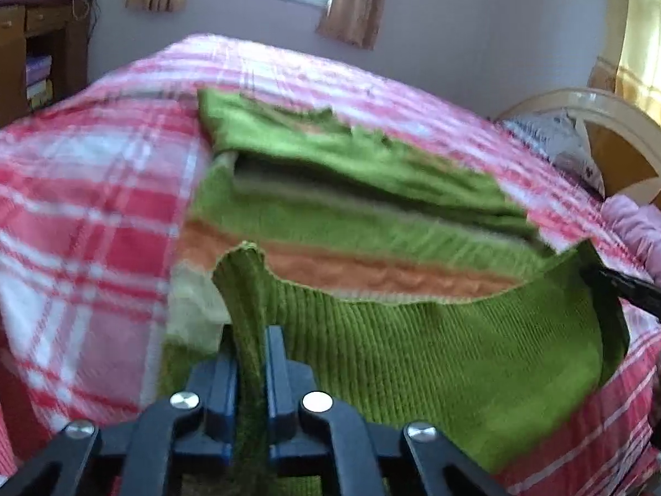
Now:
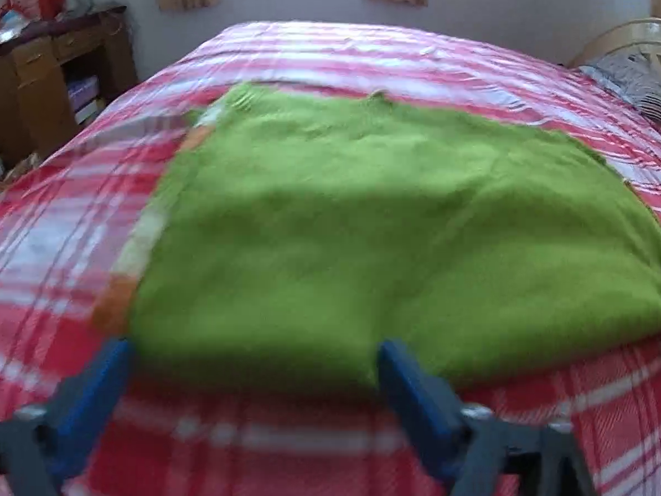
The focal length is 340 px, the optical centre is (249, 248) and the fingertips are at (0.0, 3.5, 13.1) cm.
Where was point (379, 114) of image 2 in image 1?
[329, 123]
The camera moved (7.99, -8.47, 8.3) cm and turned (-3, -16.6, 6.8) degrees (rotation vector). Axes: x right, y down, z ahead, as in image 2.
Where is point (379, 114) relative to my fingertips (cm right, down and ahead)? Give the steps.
Match in image 1: (329, 123)
Lens distortion: too large to triangulate
Depth by eye ≈ 28.6 cm
Right of the camera ≈ 12.2 cm
Down from the camera ≈ -12.6 cm
Offset = (right, down, depth) − fingertips = (12.2, -12.6, 28.6) − (0.0, 3.5, 13.1) = (12.2, -16.1, 15.5) cm
Between the fingers? no
